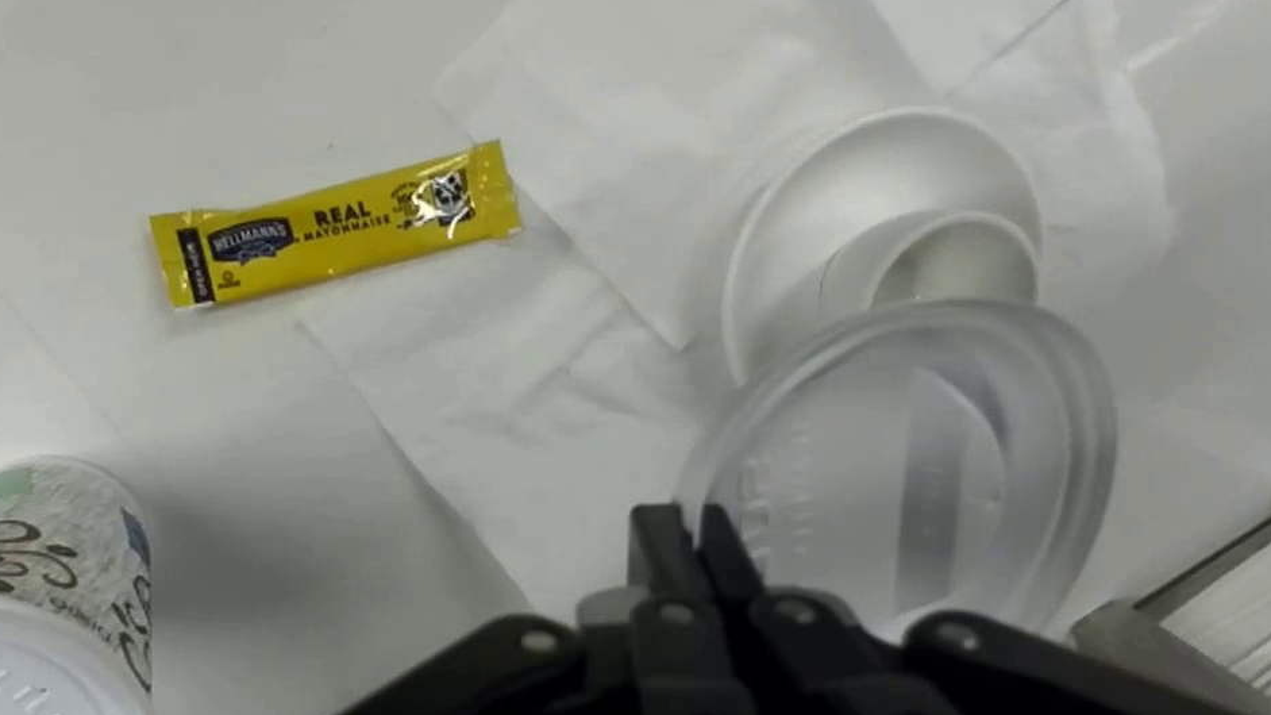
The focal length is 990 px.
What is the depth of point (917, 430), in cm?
19.1
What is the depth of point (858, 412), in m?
0.19
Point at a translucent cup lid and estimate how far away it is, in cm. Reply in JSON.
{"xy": [852, 466], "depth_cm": 19.1}
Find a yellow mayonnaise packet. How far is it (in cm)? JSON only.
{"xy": [339, 223], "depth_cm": 30.3}
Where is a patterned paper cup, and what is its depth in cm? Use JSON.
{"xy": [39, 548], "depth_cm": 25.0}
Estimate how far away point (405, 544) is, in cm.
35.7
